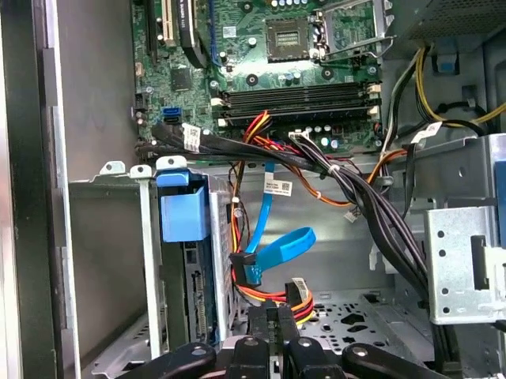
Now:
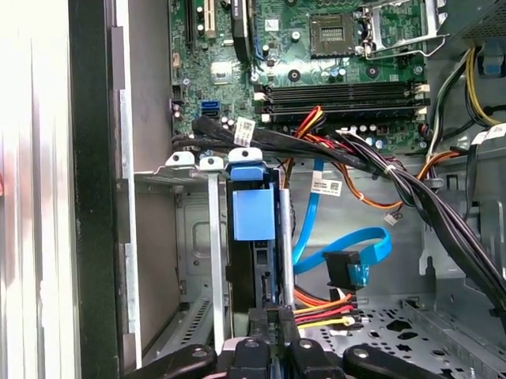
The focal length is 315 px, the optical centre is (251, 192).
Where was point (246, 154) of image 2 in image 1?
[172, 162]
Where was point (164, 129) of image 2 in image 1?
[127, 136]
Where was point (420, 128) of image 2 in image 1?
[374, 127]
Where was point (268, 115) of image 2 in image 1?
[223, 120]
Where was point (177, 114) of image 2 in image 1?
[140, 121]
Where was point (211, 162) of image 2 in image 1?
[140, 170]
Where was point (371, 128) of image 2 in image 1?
[326, 128]
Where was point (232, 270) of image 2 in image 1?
[164, 269]
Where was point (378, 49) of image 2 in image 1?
[331, 51]
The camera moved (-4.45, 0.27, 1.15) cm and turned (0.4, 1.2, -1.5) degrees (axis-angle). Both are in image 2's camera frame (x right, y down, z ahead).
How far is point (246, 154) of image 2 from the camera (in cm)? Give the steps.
Same point in image 1: (172, 162)
Lens distortion: small
Corrected for the turn = (172, 162) rotated by (-0.4, -1.2, 1.5) degrees = (166, 162)
Disparity in x = 166 - 246 = -80 px
Pixels from centre = 166 - 251 = -85 px
Depth = (focal length * move right - pixels from centre * move ahead) / disparity = (315 * (-4.45) - (-85) * 1.15) / (-80) = (-1401.75 - (-97.75)) / (-80) = -1304 / (-80) = 16.3 cm
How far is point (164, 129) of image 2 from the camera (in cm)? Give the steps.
Same point in image 1: (127, 136)
Lens distortion: small
Corrected for the turn = (127, 136) rotated by (-0.4, -1.2, 1.5) degrees = (121, 134)
Disparity in x = 121 - 164 = -43 px
Pixels from centre = 121 - 251 = -130 px
Depth = (focal length * move right - pixels from centre * move ahead) / disparity = (315 * (-4.45) - (-130) * 1.15) / (-43) = (-1401.75 - (-149.5)) / (-43) = -1252.25 / (-43) = 29.1 cm
